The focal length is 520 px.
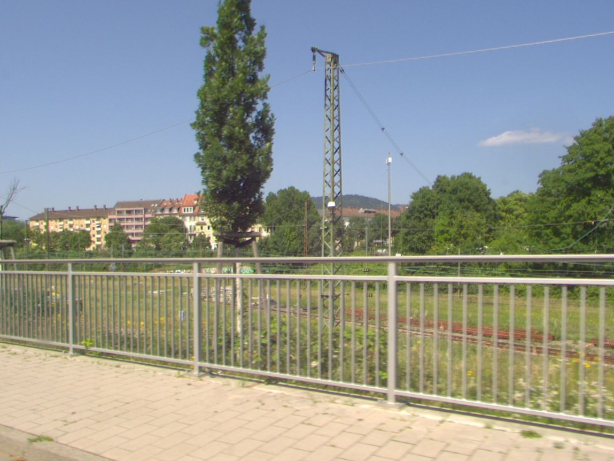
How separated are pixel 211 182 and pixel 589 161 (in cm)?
7943

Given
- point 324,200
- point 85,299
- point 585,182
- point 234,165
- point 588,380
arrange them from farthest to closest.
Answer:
point 585,182 > point 588,380 > point 324,200 > point 234,165 > point 85,299

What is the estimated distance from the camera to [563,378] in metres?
31.4

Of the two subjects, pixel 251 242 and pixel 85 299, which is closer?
pixel 85 299

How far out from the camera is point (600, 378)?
32379 mm

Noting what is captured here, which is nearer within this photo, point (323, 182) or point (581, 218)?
point (323, 182)

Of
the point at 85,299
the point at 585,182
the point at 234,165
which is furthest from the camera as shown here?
the point at 585,182

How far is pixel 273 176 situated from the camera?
7.93 m

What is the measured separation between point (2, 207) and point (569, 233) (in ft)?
246

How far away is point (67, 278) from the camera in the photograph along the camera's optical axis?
744 cm

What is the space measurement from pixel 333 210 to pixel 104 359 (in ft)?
49.8

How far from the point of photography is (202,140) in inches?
315

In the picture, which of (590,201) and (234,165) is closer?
(234,165)

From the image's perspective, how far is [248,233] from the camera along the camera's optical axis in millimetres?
7973

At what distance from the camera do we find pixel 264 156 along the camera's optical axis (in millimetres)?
8055

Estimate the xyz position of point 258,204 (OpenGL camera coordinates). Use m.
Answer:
(-0.77, 0.40, -8.37)

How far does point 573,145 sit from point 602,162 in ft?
24.6

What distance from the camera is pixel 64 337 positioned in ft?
26.1

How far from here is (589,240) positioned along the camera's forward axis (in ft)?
244

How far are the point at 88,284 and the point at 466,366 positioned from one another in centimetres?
3254

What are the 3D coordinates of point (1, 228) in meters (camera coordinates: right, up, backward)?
(-6.98, 0.04, -12.04)

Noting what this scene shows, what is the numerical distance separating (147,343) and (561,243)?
7944cm

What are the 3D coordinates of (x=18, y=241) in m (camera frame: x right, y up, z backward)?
(-6.60, -0.26, -12.03)
